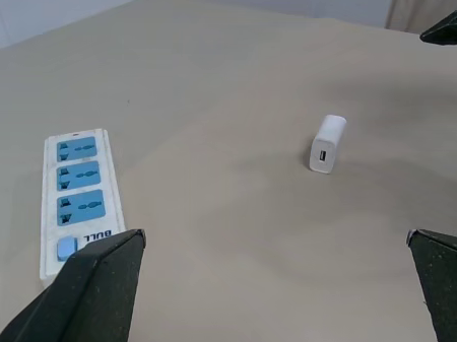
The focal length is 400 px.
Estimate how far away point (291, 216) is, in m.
0.32
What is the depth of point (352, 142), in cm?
39.9
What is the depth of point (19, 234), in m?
0.30
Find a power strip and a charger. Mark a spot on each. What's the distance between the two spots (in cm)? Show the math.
Power strip: at (82, 200), depth ~ 28.1 cm
Charger: at (327, 145), depth ~ 34.5 cm
Offset in the image plane ~ 19.3 cm
Depth offset = 34.5 - 28.1 = 6.4 cm
Distance = sqrt(offset in the image plane**2 + depth offset**2) = sqrt(19.3**2 + 6.4**2) = 20.3 cm
